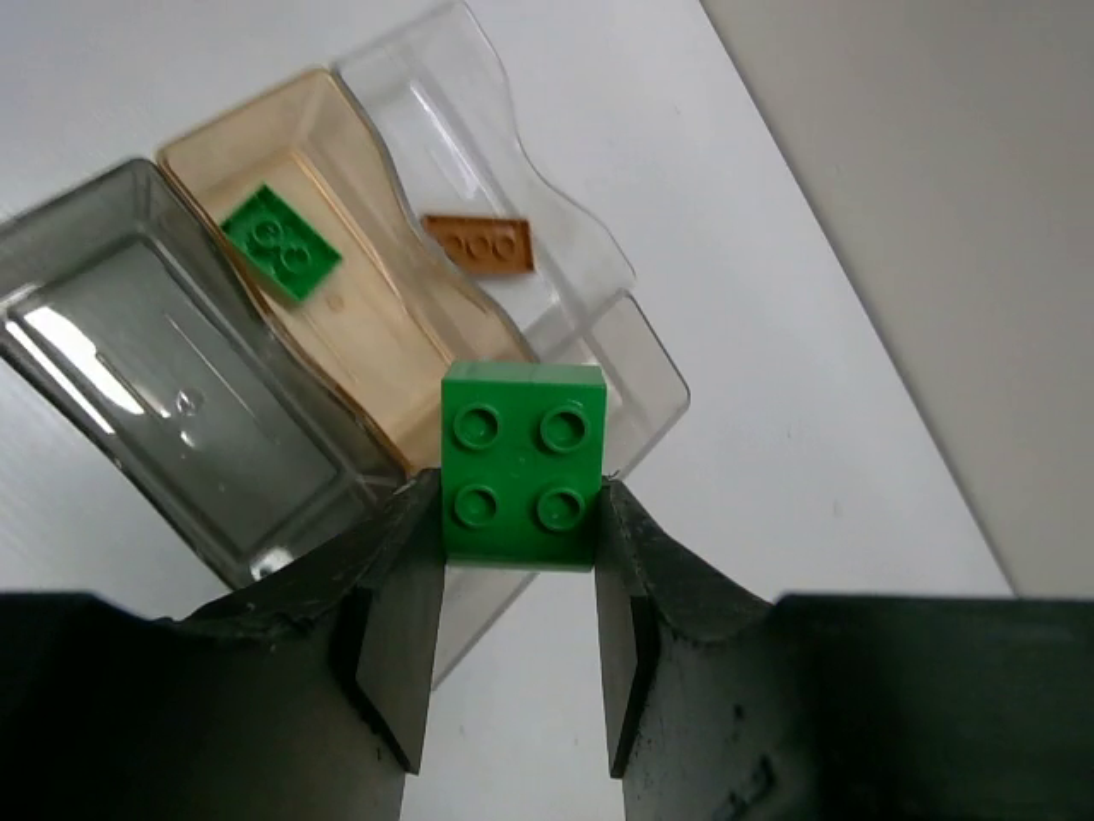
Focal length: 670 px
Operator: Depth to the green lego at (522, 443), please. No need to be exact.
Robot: 13 centimeters.
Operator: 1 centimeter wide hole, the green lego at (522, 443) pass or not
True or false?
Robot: False.
